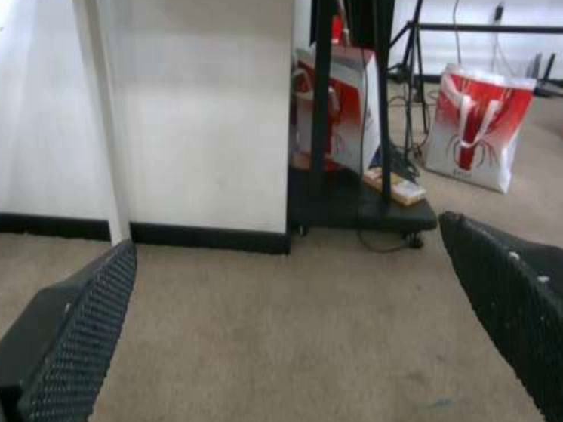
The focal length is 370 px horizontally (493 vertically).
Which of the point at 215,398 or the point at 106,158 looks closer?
the point at 215,398

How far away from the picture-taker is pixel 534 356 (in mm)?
82

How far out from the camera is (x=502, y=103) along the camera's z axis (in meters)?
1.318

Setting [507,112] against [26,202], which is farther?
[507,112]

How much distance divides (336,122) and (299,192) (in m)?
0.192

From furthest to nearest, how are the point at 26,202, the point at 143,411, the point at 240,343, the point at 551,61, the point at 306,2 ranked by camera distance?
1. the point at 551,61
2. the point at 306,2
3. the point at 26,202
4. the point at 240,343
5. the point at 143,411

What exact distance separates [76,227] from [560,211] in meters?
1.567

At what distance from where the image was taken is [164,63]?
849 millimetres

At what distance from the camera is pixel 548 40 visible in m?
2.734

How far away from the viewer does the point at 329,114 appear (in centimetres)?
111.3

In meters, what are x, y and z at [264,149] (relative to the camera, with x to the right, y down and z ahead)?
(-0.040, -0.112, 0.918)

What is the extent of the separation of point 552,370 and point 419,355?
753mm

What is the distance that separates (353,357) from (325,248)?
32.9cm

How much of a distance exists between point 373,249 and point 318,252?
0.160 meters

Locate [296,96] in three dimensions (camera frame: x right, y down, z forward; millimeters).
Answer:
(45, -253, 1099)

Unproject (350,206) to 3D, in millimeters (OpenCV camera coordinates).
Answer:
(199, -8, 1074)

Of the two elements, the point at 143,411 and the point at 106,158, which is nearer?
the point at 143,411

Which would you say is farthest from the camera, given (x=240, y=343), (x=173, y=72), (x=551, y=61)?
(x=551, y=61)

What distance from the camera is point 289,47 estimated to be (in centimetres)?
83.6

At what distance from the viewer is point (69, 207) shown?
0.989 metres

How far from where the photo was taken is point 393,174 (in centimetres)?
119.4

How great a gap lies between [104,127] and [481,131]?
49.14 inches

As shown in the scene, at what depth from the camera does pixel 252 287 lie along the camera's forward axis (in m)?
0.901
